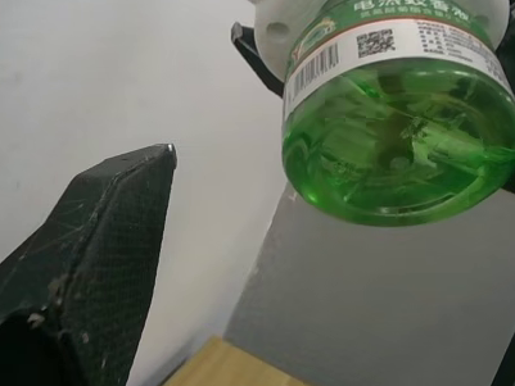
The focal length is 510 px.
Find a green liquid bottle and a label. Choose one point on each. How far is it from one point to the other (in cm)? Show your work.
Green liquid bottle: at (405, 131), depth ≈ 9.5 cm
Label: at (388, 25), depth ≈ 9.1 cm
Gap across the image ≈ 2.0 cm
Depth gap = 9.5 - 9.1 = 0.4 cm
Distance = √(gap across the image² + depth gap²) = √(2.0² + 0.4²) = 2.0 cm
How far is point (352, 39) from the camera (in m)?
0.09
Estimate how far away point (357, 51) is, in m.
0.09
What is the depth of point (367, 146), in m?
0.10
